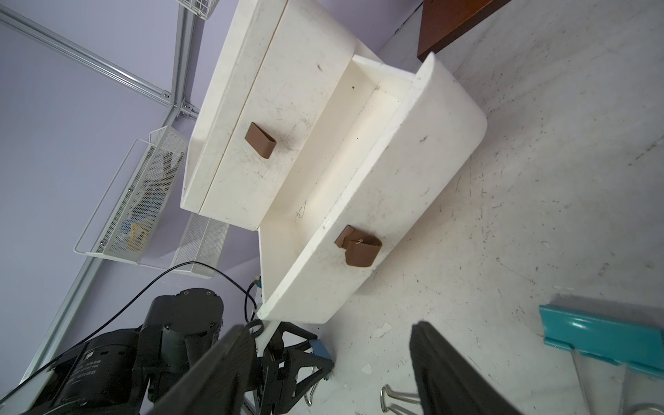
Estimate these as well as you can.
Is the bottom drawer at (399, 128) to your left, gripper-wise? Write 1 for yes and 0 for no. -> 0
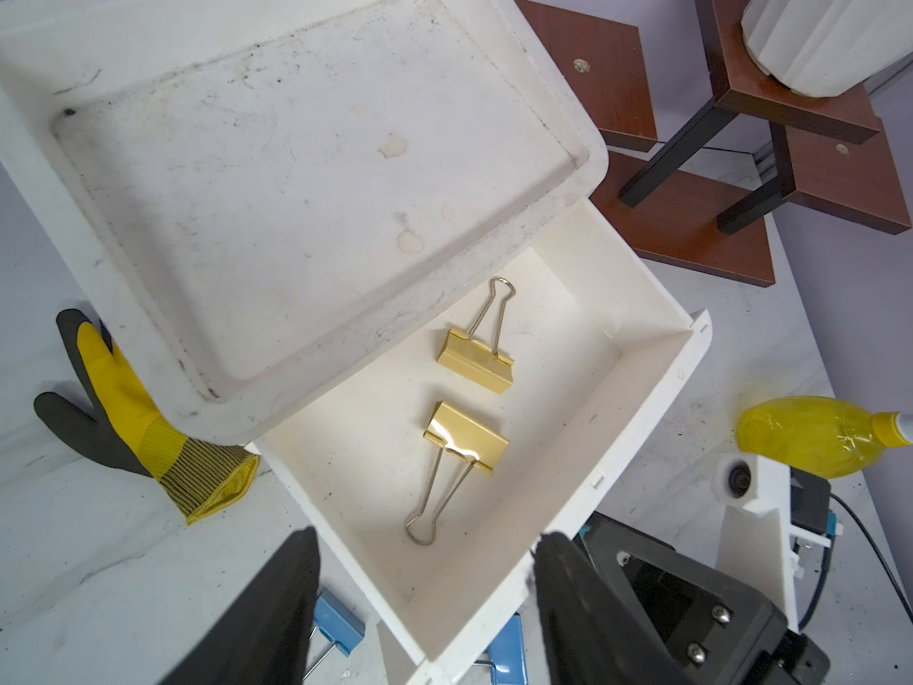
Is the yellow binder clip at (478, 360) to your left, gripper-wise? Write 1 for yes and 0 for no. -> 0
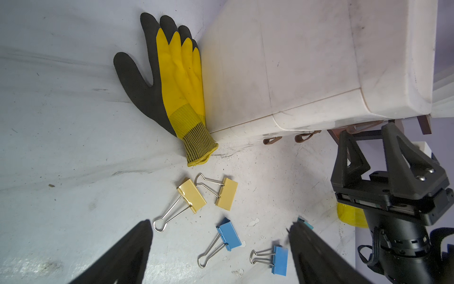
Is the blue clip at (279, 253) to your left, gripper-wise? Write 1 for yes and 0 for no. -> 0
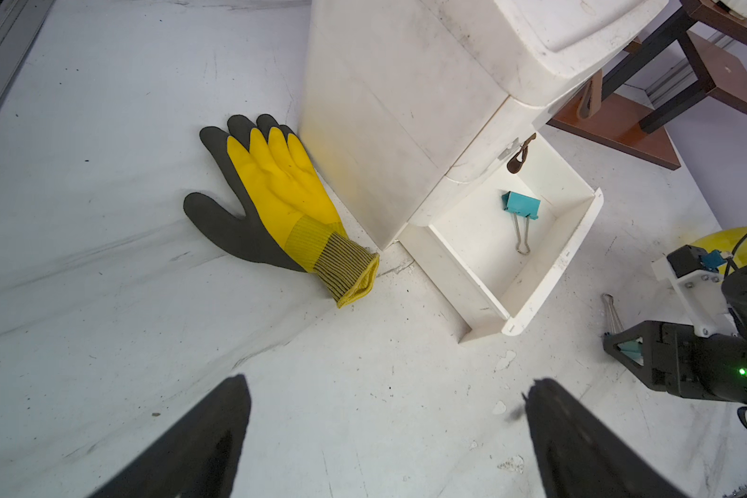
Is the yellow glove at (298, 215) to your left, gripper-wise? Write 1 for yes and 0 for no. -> 1
